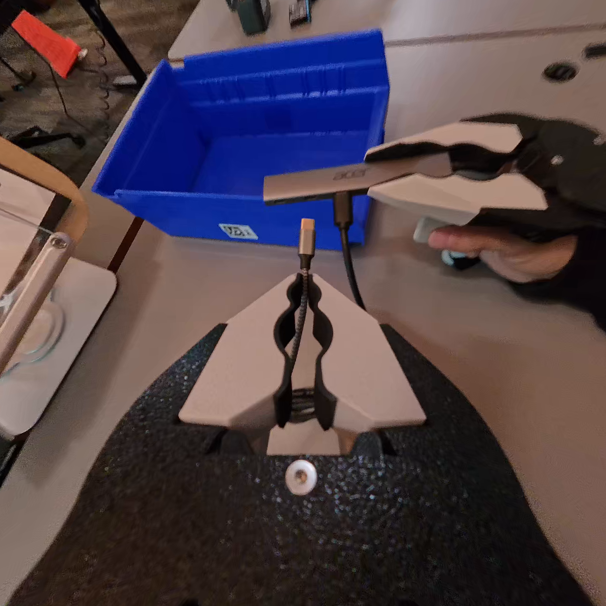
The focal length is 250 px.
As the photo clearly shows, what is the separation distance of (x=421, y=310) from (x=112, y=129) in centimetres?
244.6

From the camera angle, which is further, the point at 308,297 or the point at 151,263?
the point at 151,263

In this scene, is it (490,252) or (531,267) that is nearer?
(531,267)

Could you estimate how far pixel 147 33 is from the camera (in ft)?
7.053

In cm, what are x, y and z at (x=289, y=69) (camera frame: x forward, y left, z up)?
(31.0, 1.6, 28.5)

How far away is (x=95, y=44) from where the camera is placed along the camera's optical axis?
2291mm

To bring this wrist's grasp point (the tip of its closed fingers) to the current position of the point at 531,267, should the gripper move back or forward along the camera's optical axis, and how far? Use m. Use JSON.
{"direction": "forward", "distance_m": 0.038}

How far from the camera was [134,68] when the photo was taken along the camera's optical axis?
1.780m

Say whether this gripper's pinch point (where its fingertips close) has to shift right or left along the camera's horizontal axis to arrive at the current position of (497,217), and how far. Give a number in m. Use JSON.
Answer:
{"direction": "right", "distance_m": 0.112}

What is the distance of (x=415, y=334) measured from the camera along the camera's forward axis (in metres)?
0.256

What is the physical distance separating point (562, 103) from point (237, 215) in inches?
16.02

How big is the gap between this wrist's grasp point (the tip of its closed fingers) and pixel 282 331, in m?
0.060

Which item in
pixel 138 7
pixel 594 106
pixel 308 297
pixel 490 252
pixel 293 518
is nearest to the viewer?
pixel 293 518

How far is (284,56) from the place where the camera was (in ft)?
0.983

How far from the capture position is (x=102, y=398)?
0.308 meters

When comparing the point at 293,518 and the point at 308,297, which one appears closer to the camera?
the point at 293,518

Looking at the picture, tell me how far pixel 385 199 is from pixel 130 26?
140.28 inches

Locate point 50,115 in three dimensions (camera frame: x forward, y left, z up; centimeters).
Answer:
(205.0, 203.4, 151.3)

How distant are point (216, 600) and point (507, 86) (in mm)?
516

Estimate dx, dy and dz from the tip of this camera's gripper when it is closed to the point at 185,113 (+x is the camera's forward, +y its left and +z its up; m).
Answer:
(0.218, 0.171, 0.263)

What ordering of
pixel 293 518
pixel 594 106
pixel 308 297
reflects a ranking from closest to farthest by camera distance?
1. pixel 293 518
2. pixel 308 297
3. pixel 594 106

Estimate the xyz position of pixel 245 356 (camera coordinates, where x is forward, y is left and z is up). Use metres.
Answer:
(0.082, 0.019, -0.017)

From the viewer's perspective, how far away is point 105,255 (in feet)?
1.268

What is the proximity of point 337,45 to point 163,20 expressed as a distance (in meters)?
3.113

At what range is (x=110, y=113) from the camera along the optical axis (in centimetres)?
186.5

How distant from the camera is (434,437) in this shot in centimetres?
6.1

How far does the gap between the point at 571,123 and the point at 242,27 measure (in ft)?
2.105
